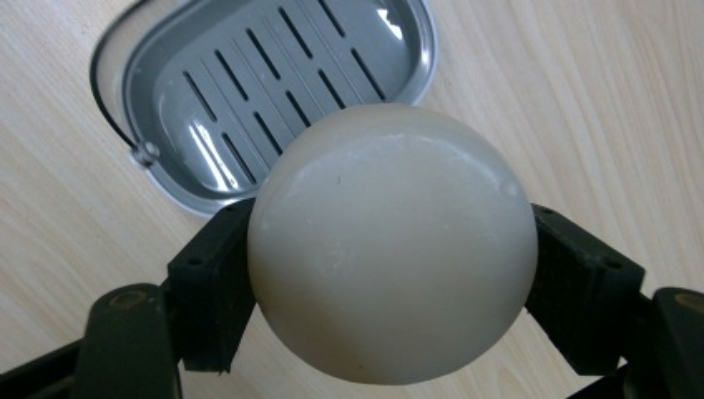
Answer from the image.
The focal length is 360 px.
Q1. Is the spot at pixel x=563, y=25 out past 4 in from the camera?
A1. Yep

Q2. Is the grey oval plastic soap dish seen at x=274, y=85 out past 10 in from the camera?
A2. Nope

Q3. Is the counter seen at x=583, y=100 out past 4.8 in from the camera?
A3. Yep

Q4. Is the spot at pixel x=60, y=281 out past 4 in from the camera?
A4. Yep

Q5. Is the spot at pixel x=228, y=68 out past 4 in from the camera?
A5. Yep

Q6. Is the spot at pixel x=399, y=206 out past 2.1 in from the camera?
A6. Yep

